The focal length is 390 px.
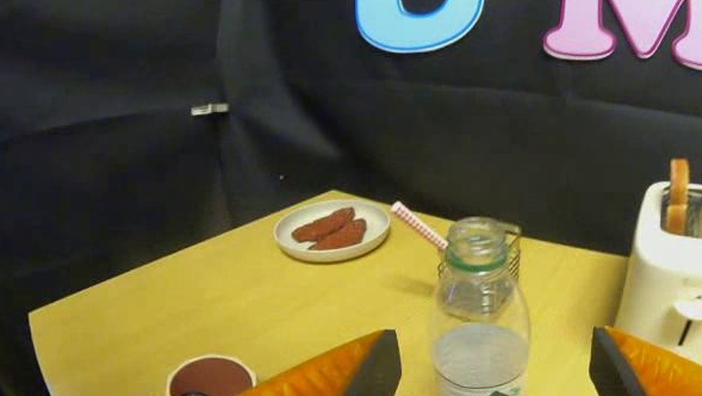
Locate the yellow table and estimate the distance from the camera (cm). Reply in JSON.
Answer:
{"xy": [228, 307], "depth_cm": 48.9}

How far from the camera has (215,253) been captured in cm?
66.6

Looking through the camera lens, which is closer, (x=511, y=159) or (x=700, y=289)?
(x=700, y=289)

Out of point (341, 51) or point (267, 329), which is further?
point (341, 51)

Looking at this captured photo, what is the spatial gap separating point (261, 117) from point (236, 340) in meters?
0.73

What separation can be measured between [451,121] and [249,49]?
64.6 centimetres

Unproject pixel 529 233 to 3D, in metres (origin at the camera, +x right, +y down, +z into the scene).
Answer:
(0.301, 0.073, 0.615)

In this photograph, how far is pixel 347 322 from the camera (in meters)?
0.43

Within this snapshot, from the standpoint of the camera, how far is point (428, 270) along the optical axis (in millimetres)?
517

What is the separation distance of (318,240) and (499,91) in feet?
1.31

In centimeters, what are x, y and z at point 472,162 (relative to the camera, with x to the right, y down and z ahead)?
(20.8, -7.0, 64.6)

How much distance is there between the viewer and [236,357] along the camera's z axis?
387 millimetres

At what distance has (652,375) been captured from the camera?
3.15 inches

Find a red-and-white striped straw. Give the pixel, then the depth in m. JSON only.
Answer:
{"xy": [417, 223], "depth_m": 0.384}

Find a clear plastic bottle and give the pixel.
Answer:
(478, 336)

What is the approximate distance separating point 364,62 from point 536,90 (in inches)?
14.16

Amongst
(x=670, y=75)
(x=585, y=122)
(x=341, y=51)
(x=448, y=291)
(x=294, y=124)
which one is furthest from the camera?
(x=294, y=124)

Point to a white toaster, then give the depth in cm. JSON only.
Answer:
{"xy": [696, 282], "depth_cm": 18.0}

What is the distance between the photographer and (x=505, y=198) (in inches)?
24.57

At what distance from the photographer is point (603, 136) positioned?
0.47 metres

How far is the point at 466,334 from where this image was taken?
16.3 centimetres

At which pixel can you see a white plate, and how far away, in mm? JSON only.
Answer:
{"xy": [333, 229], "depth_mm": 645}
